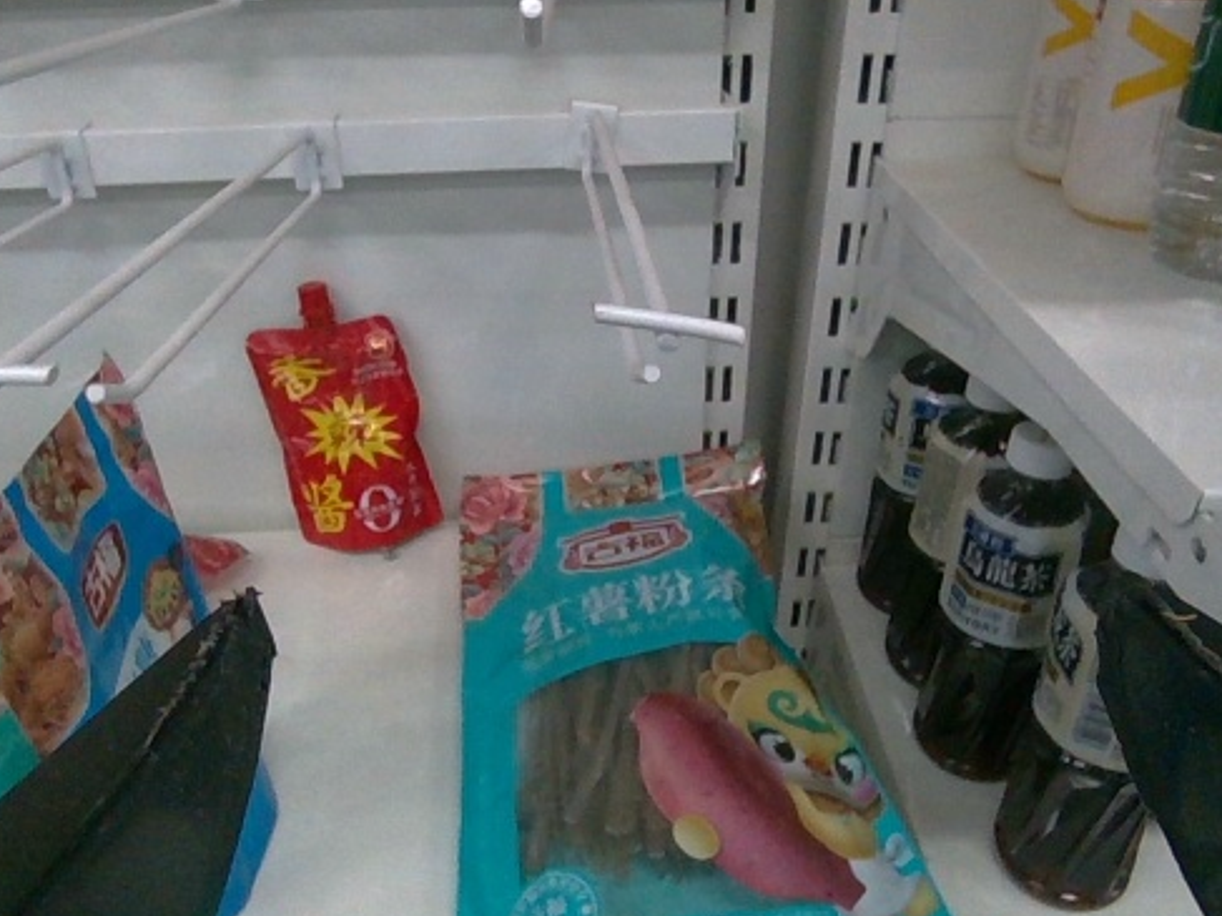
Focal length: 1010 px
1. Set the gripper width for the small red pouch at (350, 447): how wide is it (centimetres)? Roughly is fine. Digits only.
9
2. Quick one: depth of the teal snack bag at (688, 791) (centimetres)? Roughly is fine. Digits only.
43
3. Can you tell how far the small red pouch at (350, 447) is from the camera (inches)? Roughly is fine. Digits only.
25
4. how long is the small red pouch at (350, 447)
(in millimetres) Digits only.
178
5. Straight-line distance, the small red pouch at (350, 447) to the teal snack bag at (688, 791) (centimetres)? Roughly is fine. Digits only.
31
